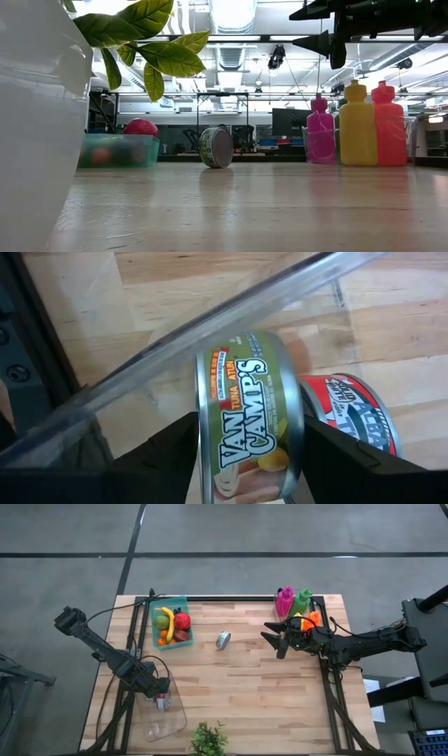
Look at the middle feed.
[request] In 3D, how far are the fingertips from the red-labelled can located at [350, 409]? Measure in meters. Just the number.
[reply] 0.047
